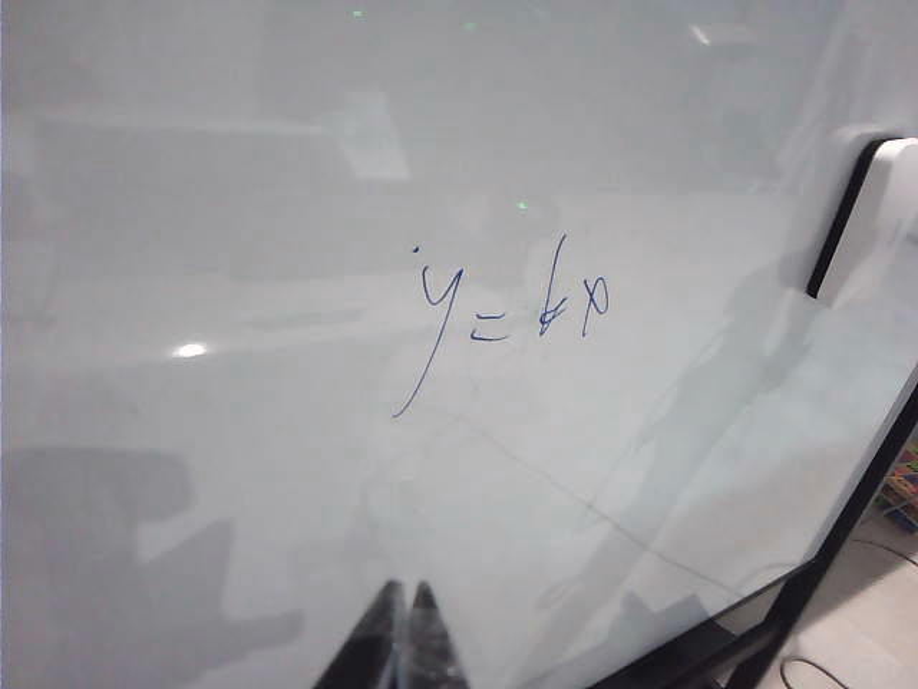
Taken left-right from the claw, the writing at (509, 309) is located 26 millimeters right.
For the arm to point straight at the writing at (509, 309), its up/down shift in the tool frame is 57 millimeters down.
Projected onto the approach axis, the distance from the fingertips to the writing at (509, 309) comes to 219 millimeters.
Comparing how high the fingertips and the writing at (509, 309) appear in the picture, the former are lower.
